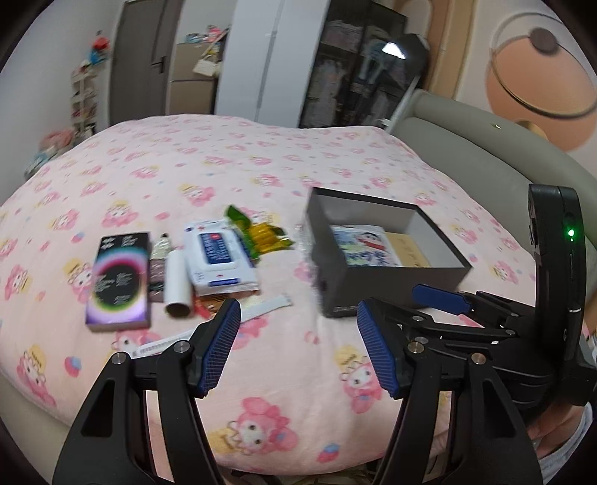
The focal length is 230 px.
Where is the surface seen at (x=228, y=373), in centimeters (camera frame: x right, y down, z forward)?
(-8.4, 16.1, 24.2)

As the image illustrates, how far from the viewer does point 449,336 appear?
0.093m

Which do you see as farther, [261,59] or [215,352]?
[261,59]

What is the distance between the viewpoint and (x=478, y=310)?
137mm

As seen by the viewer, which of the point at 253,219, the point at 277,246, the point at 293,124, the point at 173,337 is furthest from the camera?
the point at 293,124

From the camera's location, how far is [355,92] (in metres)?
1.790

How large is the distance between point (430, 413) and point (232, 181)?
24.79 inches

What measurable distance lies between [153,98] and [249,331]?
111.09 inches

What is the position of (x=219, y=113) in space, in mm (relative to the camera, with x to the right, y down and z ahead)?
(-698, -1177, 1757)

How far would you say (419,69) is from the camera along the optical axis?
4.086 feet

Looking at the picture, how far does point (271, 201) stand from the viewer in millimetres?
567

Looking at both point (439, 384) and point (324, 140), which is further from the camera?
point (324, 140)

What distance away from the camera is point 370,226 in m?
0.530

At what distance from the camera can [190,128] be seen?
0.968m

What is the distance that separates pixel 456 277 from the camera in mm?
362

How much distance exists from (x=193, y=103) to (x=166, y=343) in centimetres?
218.8

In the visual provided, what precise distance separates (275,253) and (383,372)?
367 mm

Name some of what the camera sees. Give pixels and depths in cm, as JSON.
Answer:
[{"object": "wipes pack", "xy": [218, 257], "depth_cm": 34.2}, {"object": "white tube", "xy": [177, 284], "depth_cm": 28.8}, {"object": "black-and-purple box", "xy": [118, 278], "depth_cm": 27.0}, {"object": "open dark box", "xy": [388, 269], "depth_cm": 30.4}, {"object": "grey padded headboard", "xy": [466, 149], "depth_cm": 84.1}]
